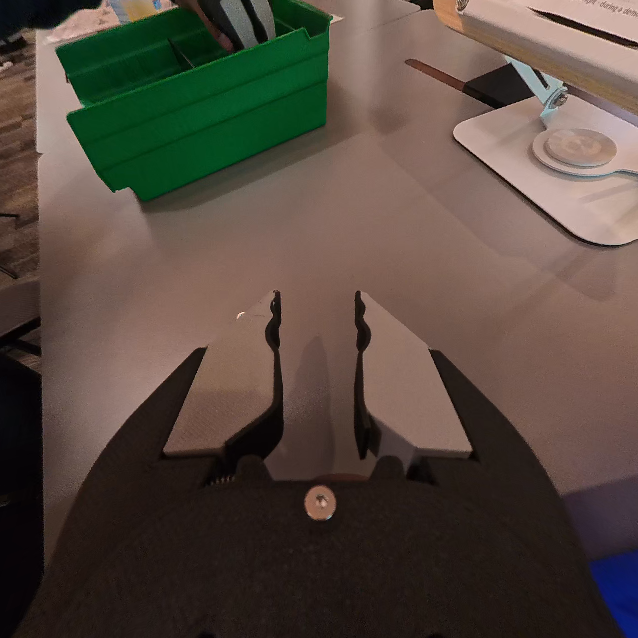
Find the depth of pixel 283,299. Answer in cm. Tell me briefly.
About 24.5 centimetres.
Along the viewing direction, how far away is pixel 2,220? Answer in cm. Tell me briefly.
Somewhere near 163.0 centimetres.
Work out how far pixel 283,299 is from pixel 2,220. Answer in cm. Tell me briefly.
Roughly 241.9 centimetres.
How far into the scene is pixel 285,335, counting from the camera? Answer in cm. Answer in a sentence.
It's 22.8 centimetres away.
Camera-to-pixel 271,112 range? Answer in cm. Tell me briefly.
Around 32.2 centimetres.
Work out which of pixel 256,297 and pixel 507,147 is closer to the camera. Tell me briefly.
pixel 256,297
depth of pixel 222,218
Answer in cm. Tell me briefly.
Roughly 30.6 centimetres from the viewpoint.
